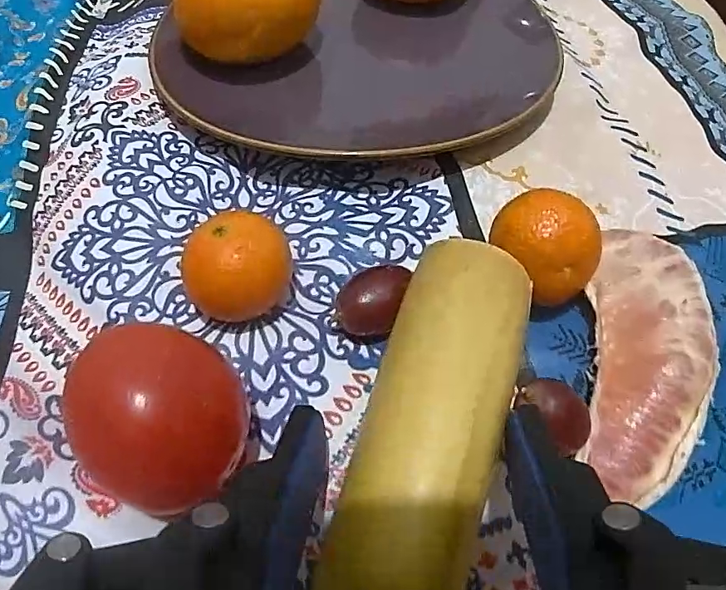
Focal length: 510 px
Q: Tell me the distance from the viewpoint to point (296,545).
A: 0.087 meters
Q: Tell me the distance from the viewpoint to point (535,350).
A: 0.153 meters
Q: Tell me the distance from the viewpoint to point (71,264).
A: 0.159 meters
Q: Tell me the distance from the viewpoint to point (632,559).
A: 0.061 meters
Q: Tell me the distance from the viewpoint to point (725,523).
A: 0.121 meters
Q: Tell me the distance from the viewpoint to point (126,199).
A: 0.168 meters
